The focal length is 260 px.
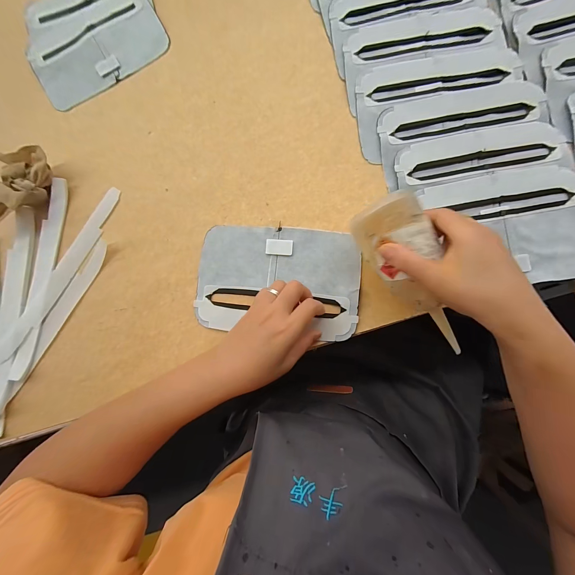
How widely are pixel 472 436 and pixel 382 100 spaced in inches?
20.66

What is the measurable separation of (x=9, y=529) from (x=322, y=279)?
32.1cm

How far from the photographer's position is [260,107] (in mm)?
352

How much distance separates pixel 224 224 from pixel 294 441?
10.02 inches

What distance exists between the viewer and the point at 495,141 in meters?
0.309

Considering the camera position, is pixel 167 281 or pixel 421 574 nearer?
pixel 421 574

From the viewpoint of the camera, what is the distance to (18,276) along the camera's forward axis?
34.3 cm

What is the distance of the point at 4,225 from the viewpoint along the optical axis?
34.8 cm

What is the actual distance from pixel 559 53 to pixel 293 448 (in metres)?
0.527

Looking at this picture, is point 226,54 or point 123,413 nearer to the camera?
point 123,413

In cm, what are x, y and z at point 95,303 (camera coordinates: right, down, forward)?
(-24.2, 2.0, 33.1)

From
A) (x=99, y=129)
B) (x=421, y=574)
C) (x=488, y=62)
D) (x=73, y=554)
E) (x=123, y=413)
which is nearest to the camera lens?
(x=421, y=574)

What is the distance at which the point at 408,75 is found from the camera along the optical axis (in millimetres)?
332

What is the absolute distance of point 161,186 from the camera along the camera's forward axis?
0.352 m

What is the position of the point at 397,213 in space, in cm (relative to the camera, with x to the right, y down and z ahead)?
(9.7, -6.5, 23.3)

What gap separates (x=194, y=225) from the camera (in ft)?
1.115

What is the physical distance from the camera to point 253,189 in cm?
34.0

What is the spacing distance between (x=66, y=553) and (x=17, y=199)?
368mm

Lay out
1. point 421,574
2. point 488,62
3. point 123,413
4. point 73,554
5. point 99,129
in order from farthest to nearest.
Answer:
point 99,129, point 488,62, point 123,413, point 73,554, point 421,574

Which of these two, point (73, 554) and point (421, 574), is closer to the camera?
point (421, 574)

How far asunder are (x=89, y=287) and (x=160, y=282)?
0.310ft

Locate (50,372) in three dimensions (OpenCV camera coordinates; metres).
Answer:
(-0.295, 0.106, 0.327)

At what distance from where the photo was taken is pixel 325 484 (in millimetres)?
195
